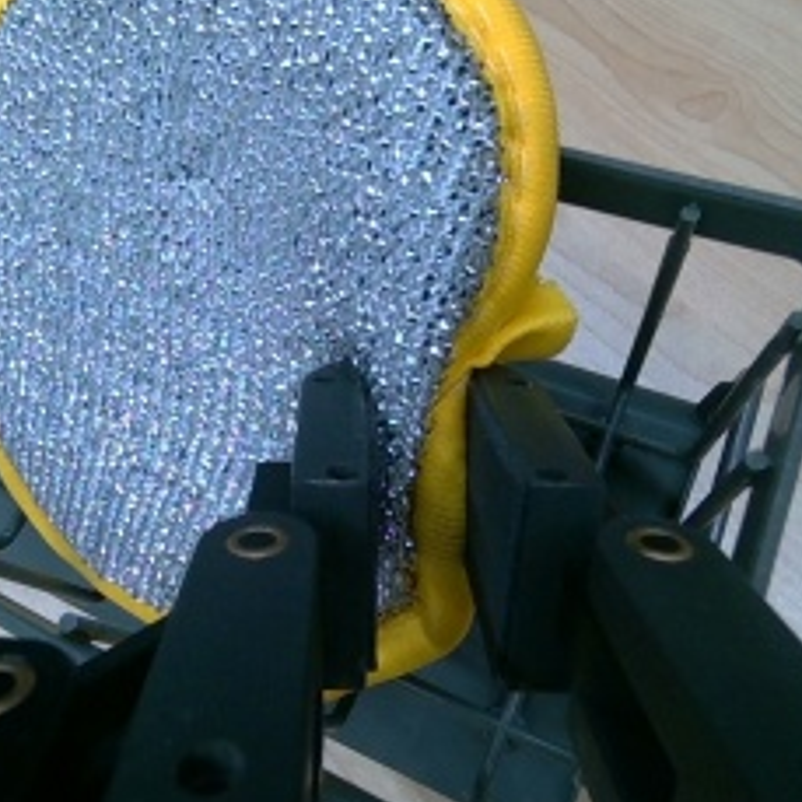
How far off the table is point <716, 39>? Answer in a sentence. It's 0.0 cm up.
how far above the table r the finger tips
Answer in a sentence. The tips are 8.9 cm up.
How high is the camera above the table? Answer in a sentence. It's 19.4 cm up.
